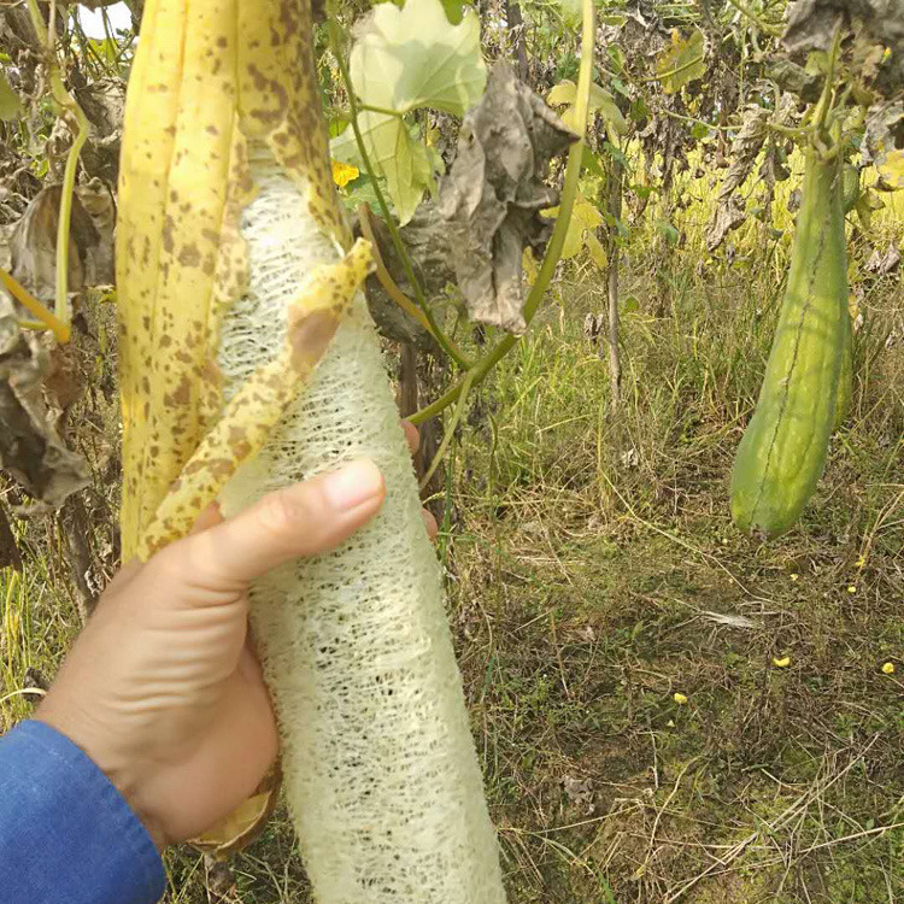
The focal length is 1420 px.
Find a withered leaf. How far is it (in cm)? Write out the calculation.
Location: (499, 195)
Endpoints: (487, 323), (514, 72)
Span in the image = sqrt((514 - 487)^2 + (323 - 72)^2) = 252 px
Real span: about 12.9 cm
Depth = focal length * real span / span in the image = 1420 * 12.9 / 252 = 72.7 cm
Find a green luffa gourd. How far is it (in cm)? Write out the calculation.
Location: (800, 365)
Endpoints: (768, 535), (837, 156)
Span in the image = sqrt((837 - 768)^2 + (535 - 156)^2) = 385 px
Real span: about 33.1 cm
Depth = focal length * real span / span in the image = 1420 * 33.1 / 385 = 122.1 cm
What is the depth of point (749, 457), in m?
1.27
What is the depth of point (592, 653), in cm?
168.4
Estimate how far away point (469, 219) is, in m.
0.72
